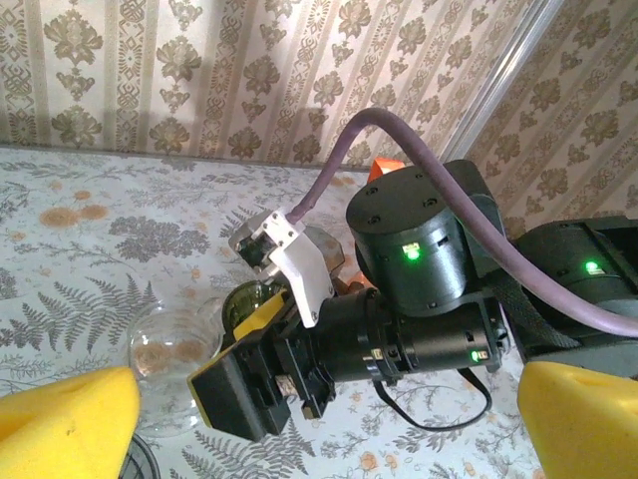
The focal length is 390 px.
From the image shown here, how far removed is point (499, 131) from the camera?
0.935m

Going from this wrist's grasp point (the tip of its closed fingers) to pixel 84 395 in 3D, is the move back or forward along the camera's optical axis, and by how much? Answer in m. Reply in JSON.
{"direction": "back", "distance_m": 0.019}

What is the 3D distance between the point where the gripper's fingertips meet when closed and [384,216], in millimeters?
106

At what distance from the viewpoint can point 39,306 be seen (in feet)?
1.317

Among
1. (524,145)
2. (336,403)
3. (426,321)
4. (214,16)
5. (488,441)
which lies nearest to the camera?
(426,321)

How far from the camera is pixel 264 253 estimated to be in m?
0.238

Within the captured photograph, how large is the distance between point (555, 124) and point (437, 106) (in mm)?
256

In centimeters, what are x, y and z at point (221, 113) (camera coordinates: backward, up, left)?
(-70.5, 23.1, 18.3)

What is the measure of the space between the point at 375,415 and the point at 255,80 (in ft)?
1.882

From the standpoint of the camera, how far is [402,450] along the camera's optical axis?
0.424 meters

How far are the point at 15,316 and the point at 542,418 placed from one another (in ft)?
1.536

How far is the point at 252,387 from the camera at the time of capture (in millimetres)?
233

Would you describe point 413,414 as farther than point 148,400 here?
Yes

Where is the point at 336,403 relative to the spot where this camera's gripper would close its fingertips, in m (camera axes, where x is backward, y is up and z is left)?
(-0.347, -0.151, -0.014)

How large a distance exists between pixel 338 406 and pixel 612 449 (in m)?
0.403

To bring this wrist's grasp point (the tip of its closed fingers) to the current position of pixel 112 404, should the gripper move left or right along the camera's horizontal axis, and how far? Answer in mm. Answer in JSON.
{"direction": "left", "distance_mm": 47}

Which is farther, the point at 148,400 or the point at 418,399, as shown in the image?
the point at 418,399

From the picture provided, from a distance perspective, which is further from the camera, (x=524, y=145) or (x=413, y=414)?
(x=524, y=145)

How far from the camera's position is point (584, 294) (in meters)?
0.188

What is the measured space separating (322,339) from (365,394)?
0.834 ft

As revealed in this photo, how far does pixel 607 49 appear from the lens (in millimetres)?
737

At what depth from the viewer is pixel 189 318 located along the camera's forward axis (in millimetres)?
455

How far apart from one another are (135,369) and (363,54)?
25.97 inches

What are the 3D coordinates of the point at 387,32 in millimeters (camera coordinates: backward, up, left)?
(-733, 394, -123)

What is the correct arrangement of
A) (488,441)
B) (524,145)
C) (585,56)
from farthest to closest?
1. (524,145)
2. (585,56)
3. (488,441)

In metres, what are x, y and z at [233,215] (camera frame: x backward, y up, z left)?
(-0.625, 0.040, 0.142)

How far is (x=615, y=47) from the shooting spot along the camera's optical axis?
2.382ft
